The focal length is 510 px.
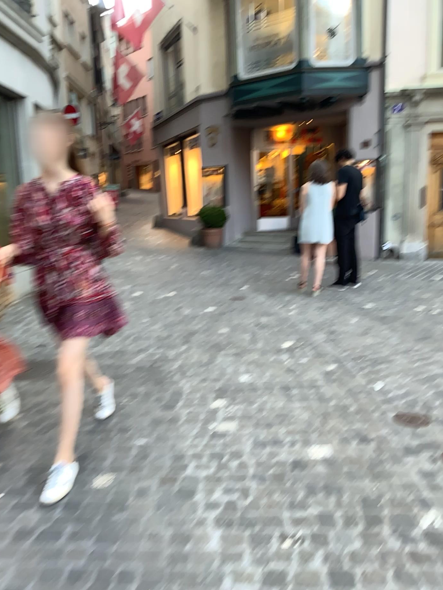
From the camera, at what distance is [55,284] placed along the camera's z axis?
259cm

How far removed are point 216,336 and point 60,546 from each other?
2779mm

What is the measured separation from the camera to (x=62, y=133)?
2.42m

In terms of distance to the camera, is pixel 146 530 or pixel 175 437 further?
pixel 175 437

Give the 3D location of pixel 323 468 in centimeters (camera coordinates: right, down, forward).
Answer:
(48, 82, 245)

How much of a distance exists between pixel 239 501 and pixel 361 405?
120 centimetres

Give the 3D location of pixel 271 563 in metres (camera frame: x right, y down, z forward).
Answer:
(0.18, 0.95, 1.84)

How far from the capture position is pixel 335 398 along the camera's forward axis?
323 centimetres

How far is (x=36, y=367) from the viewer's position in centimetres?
374

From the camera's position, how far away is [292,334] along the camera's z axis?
184 inches

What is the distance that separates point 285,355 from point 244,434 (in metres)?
1.37

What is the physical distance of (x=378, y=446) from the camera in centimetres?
262

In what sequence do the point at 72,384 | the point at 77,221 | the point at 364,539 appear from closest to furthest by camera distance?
the point at 364,539 → the point at 77,221 → the point at 72,384

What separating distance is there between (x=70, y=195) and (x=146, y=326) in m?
2.51

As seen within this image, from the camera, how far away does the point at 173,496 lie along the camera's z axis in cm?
226

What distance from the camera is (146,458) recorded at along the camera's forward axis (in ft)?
8.46

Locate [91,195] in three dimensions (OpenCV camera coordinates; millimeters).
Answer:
(-633, -485, 2488)

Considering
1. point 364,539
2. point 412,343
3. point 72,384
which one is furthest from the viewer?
point 412,343

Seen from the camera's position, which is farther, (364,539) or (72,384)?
(72,384)

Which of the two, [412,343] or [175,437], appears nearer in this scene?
[175,437]

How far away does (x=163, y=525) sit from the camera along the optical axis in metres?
2.07

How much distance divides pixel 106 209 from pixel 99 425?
4.12 ft

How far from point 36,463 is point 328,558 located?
146cm
